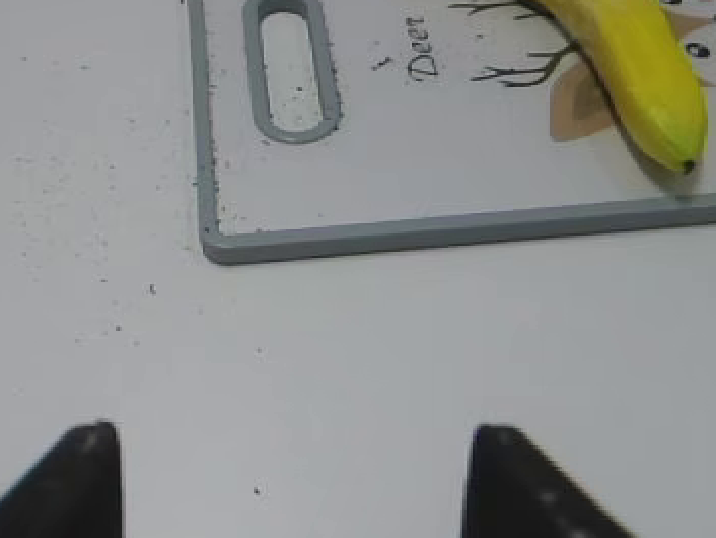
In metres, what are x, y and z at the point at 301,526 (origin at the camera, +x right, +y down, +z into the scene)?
(-0.019, 0.086, 0.334)

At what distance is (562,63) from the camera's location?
1.512ft

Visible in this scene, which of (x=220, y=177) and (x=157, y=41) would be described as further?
(x=157, y=41)

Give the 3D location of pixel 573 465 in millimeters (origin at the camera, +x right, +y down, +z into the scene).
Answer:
(73, 67, 350)

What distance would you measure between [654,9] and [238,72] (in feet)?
0.607

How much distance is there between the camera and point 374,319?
385mm

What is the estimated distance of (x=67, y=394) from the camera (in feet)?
1.188

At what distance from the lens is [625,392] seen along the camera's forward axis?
367 mm

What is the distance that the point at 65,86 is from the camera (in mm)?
462

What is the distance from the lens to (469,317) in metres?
0.386

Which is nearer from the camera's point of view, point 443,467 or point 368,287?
point 443,467

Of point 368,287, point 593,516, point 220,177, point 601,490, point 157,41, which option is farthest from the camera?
point 157,41

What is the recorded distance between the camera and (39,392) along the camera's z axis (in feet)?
1.189

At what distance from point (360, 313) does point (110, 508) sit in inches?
10.95

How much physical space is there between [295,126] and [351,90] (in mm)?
33

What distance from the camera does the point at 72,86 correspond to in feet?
1.515

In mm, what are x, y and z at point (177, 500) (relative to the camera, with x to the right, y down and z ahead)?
(-62, 79, 339)

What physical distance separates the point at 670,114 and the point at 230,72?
0.637ft

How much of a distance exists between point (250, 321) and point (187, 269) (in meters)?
0.037

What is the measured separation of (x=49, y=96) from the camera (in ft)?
1.502

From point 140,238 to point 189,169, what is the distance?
1.66 inches

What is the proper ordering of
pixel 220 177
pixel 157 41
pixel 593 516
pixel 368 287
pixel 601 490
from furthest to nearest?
pixel 157 41 → pixel 220 177 → pixel 368 287 → pixel 601 490 → pixel 593 516

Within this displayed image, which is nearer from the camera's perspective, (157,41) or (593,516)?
(593,516)
